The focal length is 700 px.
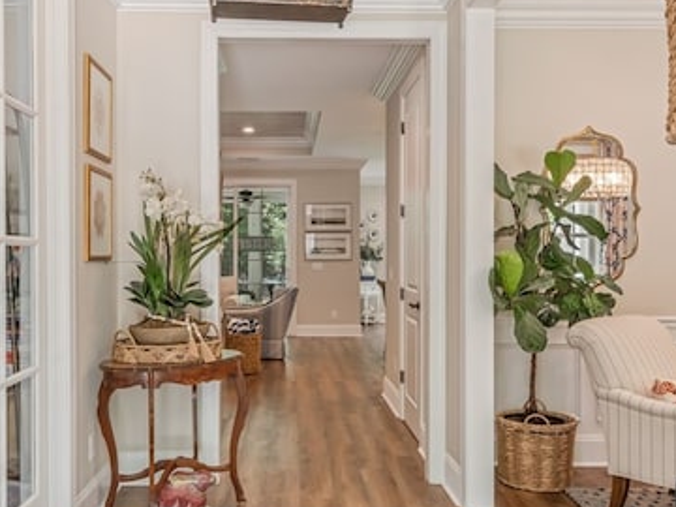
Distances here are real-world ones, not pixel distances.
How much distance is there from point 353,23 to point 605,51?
5.13 ft

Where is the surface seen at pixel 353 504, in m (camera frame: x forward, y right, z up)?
(3.40, 0.07, -1.20)

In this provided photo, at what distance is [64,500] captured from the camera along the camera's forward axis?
9.19ft

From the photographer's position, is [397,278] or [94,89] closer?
[94,89]

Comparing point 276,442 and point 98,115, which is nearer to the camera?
point 98,115

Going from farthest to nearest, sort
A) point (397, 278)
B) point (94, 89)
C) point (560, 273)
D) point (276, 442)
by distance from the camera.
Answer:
point (397, 278), point (276, 442), point (560, 273), point (94, 89)

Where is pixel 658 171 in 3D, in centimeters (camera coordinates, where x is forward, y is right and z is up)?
(424, 188, 48)

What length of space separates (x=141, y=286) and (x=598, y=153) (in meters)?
2.72

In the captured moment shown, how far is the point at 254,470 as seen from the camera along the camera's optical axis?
3897 mm

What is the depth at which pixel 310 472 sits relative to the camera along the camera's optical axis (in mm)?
3883

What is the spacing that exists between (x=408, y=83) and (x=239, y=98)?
1.80 m

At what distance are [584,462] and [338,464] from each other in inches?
56.3

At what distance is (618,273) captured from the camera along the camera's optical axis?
13.9 ft

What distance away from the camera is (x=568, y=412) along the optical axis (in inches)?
165

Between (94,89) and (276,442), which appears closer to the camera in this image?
(94,89)

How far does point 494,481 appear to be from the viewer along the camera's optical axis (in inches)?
145

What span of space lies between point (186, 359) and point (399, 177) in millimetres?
2786

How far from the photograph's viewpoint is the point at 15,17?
8.08 ft

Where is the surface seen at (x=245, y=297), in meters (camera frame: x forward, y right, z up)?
(9.75, -1.31, -0.62)

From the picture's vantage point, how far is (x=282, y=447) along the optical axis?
4.38 meters

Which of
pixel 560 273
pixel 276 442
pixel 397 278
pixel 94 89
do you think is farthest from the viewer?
pixel 397 278

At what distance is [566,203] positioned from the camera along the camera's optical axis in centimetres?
372

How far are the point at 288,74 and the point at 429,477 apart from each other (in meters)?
3.00
